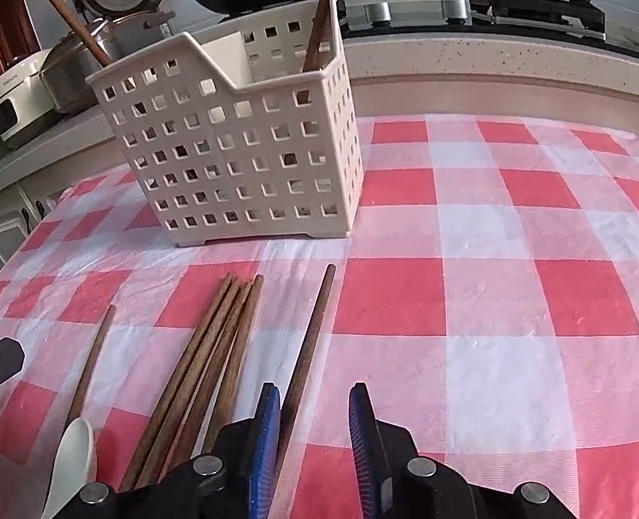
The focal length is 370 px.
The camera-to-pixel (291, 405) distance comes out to 0.154 meters.
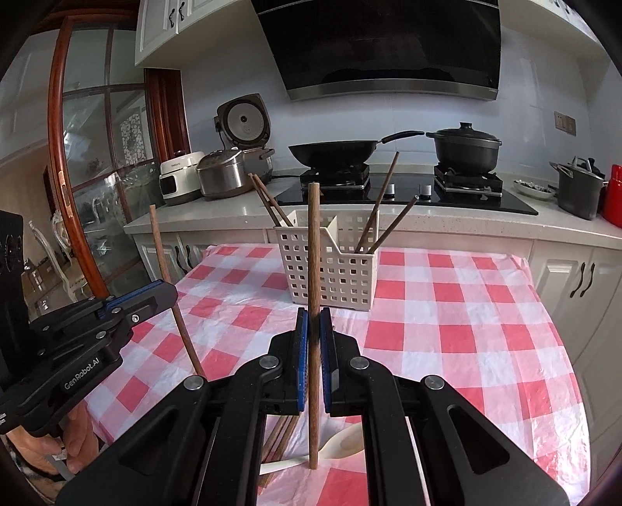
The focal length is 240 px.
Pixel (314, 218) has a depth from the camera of 0.114 meters.
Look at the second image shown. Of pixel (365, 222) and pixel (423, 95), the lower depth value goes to pixel (365, 222).
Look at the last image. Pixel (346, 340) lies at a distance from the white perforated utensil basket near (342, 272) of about 0.264 meters.
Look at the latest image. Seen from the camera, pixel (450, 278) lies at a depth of 0.421 meters.
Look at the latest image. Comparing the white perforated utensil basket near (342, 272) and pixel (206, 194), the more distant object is pixel (206, 194).
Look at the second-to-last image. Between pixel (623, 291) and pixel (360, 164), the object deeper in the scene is pixel (360, 164).
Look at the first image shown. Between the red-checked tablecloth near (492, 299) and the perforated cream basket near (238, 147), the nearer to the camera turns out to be the red-checked tablecloth.
